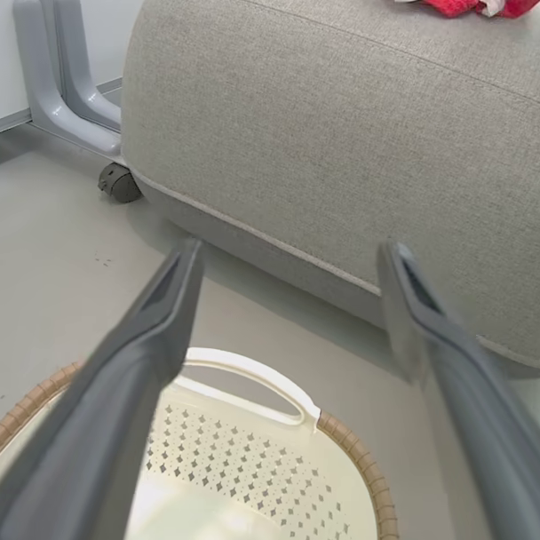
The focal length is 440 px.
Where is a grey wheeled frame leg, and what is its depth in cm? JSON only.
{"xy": [77, 59], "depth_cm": 65.4}
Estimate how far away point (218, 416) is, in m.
0.315
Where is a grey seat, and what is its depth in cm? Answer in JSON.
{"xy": [420, 131], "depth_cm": 34.2}
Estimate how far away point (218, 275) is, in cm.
56.0
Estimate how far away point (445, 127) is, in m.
0.336
